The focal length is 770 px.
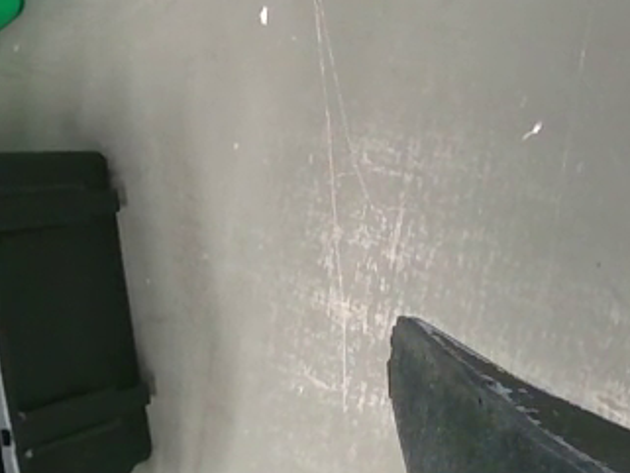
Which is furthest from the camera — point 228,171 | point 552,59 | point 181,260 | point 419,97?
point 181,260

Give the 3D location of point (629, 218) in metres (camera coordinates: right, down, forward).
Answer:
(0.087, -0.005, 0.230)

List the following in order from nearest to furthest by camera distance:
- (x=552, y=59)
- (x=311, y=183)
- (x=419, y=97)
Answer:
(x=552, y=59) < (x=419, y=97) < (x=311, y=183)

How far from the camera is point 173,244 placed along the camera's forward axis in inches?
13.19

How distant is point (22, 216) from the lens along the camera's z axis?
1.007 feet

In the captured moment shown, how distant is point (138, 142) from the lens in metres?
0.343

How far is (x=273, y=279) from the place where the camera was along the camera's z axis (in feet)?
0.999

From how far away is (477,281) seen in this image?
257 mm

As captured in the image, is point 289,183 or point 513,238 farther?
point 289,183

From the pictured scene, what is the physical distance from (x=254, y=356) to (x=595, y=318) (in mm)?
133

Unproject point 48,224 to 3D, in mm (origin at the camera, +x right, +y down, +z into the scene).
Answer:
(-114, -5, 318)

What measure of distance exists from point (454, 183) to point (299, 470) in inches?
5.08

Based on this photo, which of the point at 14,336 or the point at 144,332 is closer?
the point at 14,336

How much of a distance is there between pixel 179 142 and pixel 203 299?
0.224 ft

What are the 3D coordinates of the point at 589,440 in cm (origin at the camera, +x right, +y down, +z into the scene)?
(3.1, 2.4, 9.4)

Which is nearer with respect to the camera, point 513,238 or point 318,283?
point 513,238

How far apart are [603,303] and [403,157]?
0.077 meters

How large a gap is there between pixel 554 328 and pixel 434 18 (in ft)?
0.344

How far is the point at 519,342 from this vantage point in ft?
0.822

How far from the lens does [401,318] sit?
149 mm

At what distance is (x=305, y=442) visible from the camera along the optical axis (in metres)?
0.302

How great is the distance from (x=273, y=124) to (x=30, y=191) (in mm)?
107

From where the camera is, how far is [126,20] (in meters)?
0.341
